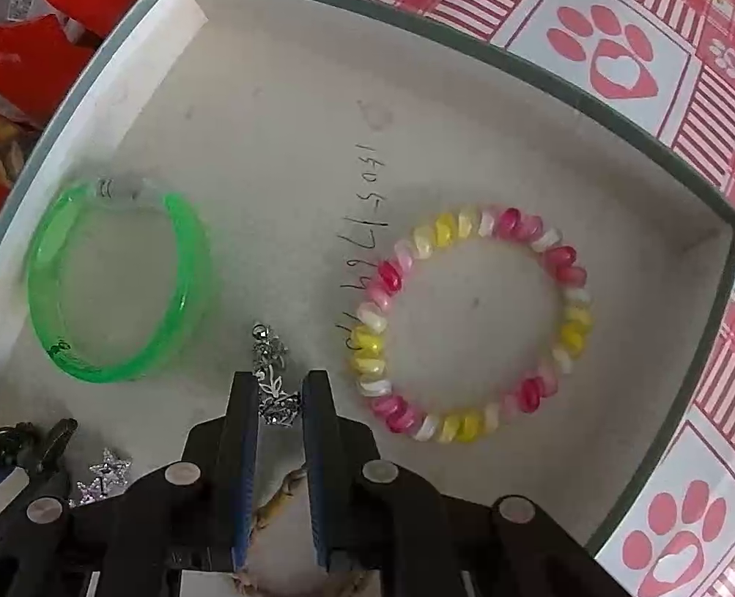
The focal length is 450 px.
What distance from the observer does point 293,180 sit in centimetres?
13.9

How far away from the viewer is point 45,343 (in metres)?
0.13

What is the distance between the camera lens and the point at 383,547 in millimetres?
71

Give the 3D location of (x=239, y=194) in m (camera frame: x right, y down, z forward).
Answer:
(-0.041, -0.034, 0.141)

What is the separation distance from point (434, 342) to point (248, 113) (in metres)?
0.10

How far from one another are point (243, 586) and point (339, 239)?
118mm

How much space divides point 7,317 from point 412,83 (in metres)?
0.18

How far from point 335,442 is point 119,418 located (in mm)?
91

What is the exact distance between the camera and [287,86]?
0.14 meters

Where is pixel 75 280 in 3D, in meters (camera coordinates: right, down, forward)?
(-0.110, -0.006, 0.145)

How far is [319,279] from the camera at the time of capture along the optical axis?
0.13m

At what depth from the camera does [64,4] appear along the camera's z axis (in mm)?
213

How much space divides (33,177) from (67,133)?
2.1 cm

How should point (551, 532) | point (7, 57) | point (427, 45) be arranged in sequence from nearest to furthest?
1. point (551, 532)
2. point (427, 45)
3. point (7, 57)

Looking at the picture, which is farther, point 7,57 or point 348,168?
point 7,57

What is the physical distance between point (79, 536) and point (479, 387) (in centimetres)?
10.5

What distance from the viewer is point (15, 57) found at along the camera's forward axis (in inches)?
8.39

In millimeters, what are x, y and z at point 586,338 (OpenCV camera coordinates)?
(65, 12, 121)

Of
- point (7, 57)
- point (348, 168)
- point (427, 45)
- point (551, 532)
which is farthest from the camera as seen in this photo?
point (7, 57)

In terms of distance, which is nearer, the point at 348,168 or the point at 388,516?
the point at 388,516

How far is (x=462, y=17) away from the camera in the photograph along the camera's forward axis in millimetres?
144

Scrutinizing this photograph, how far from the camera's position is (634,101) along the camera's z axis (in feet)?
0.43

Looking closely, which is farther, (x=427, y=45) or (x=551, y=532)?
(x=427, y=45)
